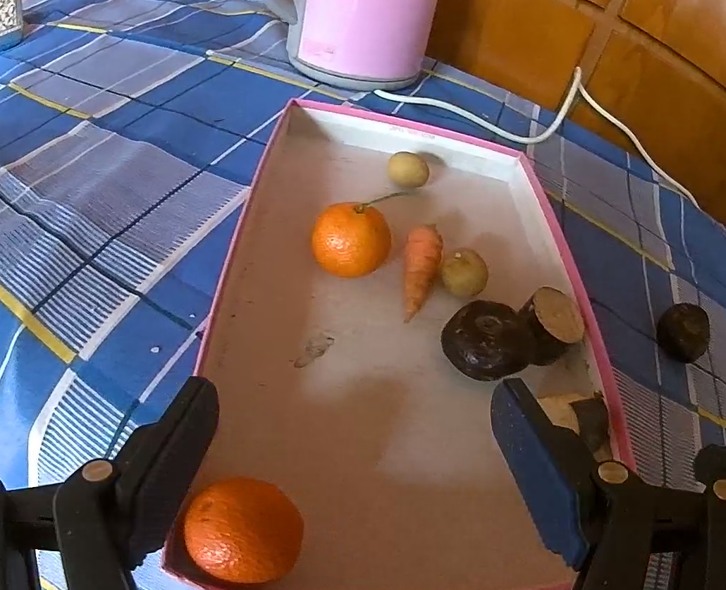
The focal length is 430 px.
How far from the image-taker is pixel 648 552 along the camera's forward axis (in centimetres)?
5.1

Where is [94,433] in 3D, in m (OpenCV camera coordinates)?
(-0.110, 0.059, 0.148)

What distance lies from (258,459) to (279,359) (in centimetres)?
4.7

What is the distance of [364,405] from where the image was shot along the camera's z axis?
0.601 ft

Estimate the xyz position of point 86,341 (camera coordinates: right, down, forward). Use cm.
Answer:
(-12.6, 2.3, 16.8)

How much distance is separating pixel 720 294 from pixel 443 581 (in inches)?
16.05

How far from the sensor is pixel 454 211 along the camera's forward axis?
28.5 centimetres

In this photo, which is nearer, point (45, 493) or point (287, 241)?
point (45, 493)

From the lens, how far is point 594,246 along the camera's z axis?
31.5 cm

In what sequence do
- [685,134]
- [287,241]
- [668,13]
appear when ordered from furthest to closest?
[685,134] → [668,13] → [287,241]

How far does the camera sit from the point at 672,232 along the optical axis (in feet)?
1.25

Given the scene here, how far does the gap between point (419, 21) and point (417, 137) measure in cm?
14.9

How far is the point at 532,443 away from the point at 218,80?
389 millimetres

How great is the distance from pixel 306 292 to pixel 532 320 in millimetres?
113

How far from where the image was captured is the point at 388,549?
14.5 centimetres

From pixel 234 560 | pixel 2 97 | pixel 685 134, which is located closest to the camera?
pixel 234 560

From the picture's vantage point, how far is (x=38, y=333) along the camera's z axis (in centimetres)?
16.3

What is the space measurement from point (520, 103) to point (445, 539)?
1.548ft

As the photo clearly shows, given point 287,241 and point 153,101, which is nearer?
point 287,241

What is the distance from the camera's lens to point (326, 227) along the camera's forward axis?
0.21 metres

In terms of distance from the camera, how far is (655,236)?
364mm

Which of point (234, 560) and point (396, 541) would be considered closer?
point (234, 560)

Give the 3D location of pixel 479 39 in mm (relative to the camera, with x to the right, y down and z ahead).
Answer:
(151, -321, 467)
